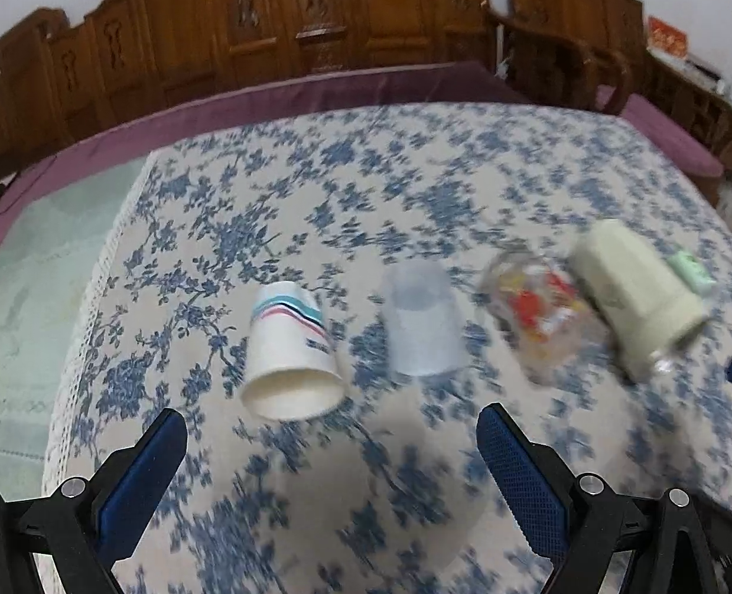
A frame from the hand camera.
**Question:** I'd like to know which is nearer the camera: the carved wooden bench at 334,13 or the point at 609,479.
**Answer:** The point at 609,479

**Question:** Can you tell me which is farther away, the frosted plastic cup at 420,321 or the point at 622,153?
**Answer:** The point at 622,153

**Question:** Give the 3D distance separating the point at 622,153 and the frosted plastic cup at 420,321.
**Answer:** 57.4 cm

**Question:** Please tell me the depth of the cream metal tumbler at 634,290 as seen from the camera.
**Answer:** 23.7 cm

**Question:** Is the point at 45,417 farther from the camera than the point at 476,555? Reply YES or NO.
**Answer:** YES

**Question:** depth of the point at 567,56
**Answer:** 63.8 cm

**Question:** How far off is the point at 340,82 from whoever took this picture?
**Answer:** 95.1 cm

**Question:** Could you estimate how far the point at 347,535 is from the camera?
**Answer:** 20.4 cm

